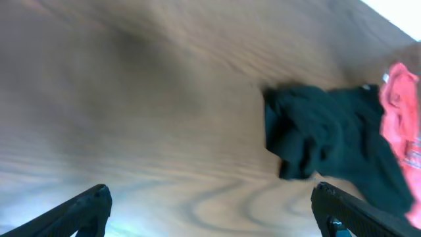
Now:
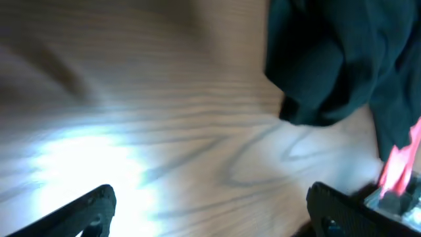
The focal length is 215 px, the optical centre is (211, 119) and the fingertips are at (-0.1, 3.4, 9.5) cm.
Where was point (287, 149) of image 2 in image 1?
[289, 203]
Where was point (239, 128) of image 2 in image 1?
[253, 178]
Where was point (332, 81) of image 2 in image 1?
[302, 150]
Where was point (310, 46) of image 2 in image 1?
[287, 132]
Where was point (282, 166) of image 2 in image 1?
[287, 216]
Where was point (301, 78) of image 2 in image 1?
[284, 148]
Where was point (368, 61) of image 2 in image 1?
[312, 137]
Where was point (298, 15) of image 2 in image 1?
[280, 118]
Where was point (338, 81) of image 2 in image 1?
[305, 151]
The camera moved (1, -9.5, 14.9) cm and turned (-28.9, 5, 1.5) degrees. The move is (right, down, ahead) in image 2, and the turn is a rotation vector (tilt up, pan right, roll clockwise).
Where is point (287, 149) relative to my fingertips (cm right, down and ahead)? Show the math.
In image 1: (289, 203)
Lens distortion: small
With the camera's turn undone = (289, 203) rotated by (28.9, -5, -1.5) degrees = (265, 88)
Parallax in y = 88 - 149 = -61 px
Pixels from centre = 88 - 119 = -31 px
Depth = (focal length * move down - pixels from centre * move ahead) / parallax = (215 * (-9.5) - (-31) * 14.9) / (-61) = (-2042.5 - (-461.9)) / (-61) = -1580.6 / (-61) = 25.9 cm
Right of the camera = (x - centre x) * depth / focal length = (287 - 211) * 25.9 / 215 = 9.2 cm
Down from the camera = (y - centre y) * depth / focal length = (149 - 119) * 25.9 / 215 = 3.6 cm
Offset = (right, down, depth) - fingertips = (9.2, 3.6, 25.9) - (-0.1, 3.4, 9.5) = (9.3, 0.2, 16.4) cm
If I closed now, would that point be between the fingertips? no
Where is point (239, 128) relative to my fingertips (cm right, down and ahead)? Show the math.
In image 1: (253, 178)
Lens distortion: small
With the camera's turn undone = (253, 178) rotated by (28.9, -5, -1.5) degrees = (233, 66)
Parallax in y = 66 - 128 = -62 px
Pixels from centre = 66 - 119 = -53 px
Depth = (focal length * move down - pixels from centre * move ahead) / parallax = (215 * (-9.5) - (-53) * 14.9) / (-62) = (-2042.5 - (-789.7)) / (-62) = -1252.8 / (-62) = 20.2 cm
Right of the camera = (x - centre x) * depth / focal length = (239 - 211) * 20.2 / 215 = 2.6 cm
Down from the camera = (y - centre y) * depth / focal length = (128 - 119) * 20.2 / 215 = 0.8 cm
Offset = (right, down, depth) - fingertips = (2.6, 0.8, 20.2) - (-0.1, 3.4, 9.5) = (2.7, -2.6, 10.7) cm
If I closed now, would that point be between the fingertips? no
